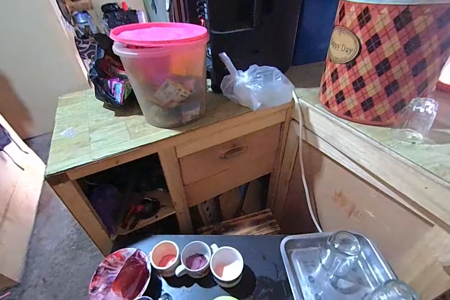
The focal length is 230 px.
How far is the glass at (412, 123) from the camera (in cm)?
55.2
